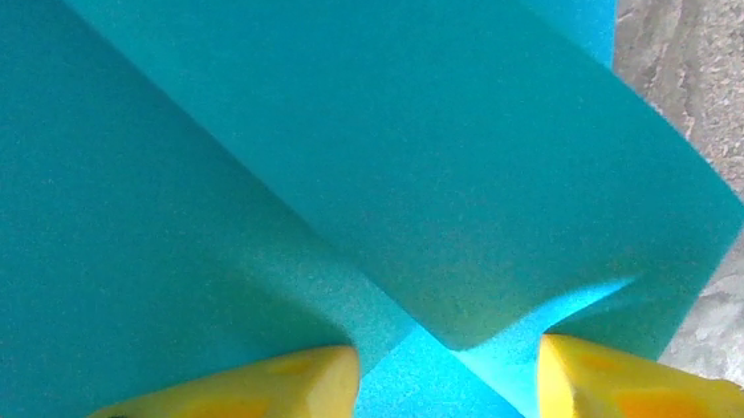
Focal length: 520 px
Q: Looking at this frame, how far are the fingertips from the part-folded turquoise paper at (309,114) in cm?
A: 5.4
